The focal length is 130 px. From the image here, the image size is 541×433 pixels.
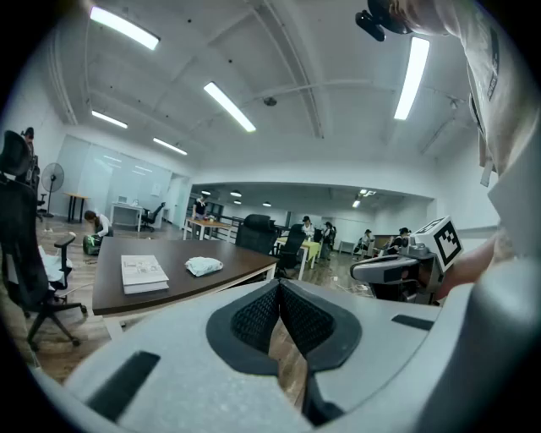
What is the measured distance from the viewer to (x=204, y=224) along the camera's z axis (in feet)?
9.42

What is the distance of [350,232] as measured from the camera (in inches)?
208.11

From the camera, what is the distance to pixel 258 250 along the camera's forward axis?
133.3 cm

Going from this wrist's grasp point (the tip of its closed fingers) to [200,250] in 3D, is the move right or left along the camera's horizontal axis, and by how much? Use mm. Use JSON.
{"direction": "left", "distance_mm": 594}

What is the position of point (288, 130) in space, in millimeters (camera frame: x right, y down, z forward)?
(363, -2242, 2953)

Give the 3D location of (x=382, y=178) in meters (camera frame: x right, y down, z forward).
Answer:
(2.236, -0.800, 2.128)

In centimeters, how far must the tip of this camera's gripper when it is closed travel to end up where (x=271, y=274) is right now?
112.5

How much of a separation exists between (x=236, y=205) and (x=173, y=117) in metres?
4.41

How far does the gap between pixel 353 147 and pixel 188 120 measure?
476.6cm

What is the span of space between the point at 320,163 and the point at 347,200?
3.50 meters

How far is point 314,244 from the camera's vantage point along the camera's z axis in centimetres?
286.9

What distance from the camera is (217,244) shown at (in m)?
1.24

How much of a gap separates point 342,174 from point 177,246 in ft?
9.82

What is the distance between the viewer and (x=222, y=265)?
0.74 meters

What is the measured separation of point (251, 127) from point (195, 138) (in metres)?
3.19

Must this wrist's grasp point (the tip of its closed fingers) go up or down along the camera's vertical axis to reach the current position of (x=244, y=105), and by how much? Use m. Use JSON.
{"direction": "up", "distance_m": 2.224}

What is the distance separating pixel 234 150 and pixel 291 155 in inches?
83.98

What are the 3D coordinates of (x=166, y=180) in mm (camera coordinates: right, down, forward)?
(-4233, -1402, 3997)

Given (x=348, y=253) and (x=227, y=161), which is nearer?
(x=227, y=161)

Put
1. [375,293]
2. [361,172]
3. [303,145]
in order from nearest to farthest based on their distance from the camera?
[375,293] → [361,172] → [303,145]

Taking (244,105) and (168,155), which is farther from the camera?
(168,155)

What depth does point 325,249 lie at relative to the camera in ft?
15.75

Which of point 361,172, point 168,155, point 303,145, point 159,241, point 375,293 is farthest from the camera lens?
point 168,155

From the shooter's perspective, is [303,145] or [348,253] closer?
[303,145]

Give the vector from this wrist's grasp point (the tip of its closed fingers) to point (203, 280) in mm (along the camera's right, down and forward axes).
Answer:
(-344, 248, 409)

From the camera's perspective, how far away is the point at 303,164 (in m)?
2.90

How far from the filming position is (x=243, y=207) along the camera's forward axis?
601.6cm
